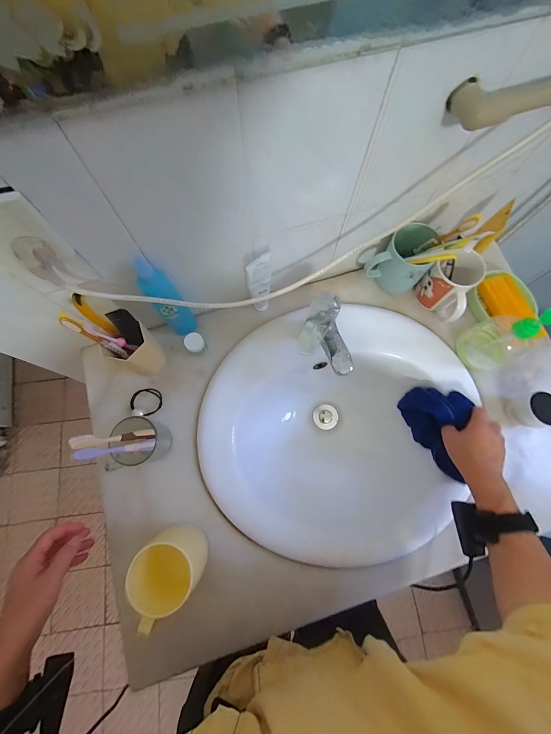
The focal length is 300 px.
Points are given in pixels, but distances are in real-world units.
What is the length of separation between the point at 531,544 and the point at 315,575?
309 mm

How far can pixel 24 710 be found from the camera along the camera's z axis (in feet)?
1.030

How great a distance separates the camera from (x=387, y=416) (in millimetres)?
619

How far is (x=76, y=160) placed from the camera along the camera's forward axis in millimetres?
276

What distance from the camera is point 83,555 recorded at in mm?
439

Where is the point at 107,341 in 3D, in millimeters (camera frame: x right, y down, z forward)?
(-264, -40, 463)

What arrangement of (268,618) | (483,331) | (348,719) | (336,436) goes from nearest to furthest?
(348,719) → (268,618) → (483,331) → (336,436)

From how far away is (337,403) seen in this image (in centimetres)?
67.6

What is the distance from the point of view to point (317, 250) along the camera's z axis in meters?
0.517

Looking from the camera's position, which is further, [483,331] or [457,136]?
[483,331]

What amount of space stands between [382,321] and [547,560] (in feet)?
1.404

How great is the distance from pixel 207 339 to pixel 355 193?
0.358 meters

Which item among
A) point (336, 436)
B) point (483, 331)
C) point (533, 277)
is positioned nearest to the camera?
point (483, 331)

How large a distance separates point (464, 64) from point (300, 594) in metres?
0.720

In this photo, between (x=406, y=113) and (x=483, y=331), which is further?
(x=483, y=331)

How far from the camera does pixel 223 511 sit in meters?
0.505

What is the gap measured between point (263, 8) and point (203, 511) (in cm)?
59.2

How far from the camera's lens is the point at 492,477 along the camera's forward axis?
398 mm

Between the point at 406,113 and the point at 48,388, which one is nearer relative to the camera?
the point at 406,113

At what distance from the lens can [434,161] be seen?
1.354ft

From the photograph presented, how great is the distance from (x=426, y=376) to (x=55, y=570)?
2.126 ft

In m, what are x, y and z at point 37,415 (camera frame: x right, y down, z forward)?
(-1.020, 0.208, 1.270)

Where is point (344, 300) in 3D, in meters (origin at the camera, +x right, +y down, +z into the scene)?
(0.146, -0.139, 0.622)
